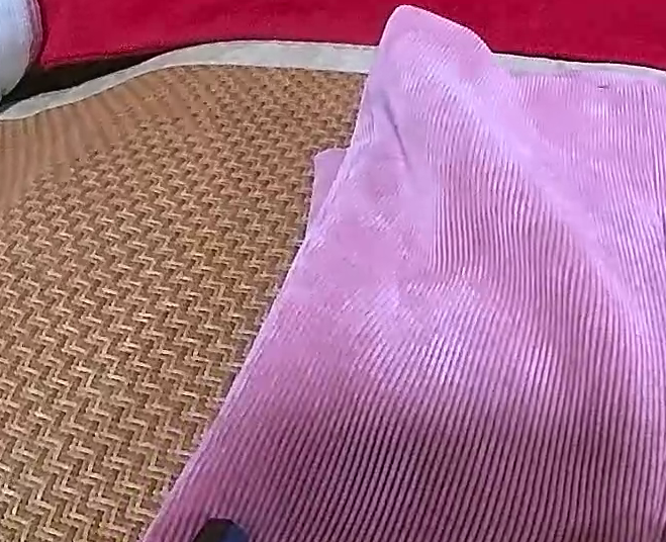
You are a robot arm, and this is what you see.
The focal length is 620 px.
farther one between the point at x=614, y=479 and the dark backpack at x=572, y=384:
Not in view
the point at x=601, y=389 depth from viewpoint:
12 cm
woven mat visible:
Yes
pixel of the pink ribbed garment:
x=661, y=322
